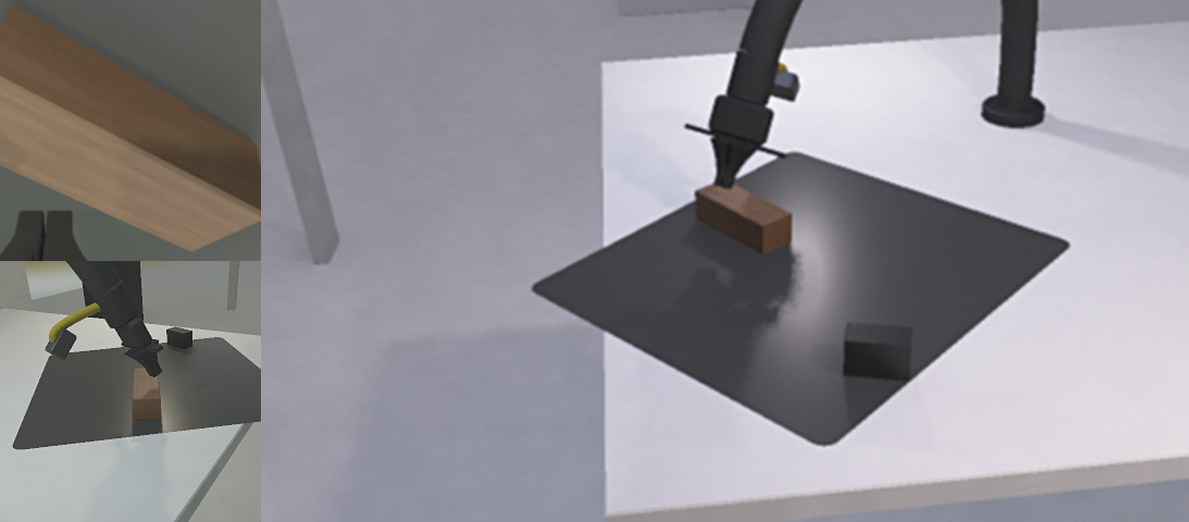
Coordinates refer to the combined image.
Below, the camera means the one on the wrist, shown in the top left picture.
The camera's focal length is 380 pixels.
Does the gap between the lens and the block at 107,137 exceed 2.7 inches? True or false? true
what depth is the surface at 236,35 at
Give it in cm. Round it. 15 centimeters, roughly.
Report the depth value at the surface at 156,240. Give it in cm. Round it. Somewhere near 26 centimeters.
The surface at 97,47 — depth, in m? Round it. Looks like 0.15 meters.
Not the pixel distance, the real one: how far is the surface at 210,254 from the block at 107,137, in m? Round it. Just about 0.17 meters.
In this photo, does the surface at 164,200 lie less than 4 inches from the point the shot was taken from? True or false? false
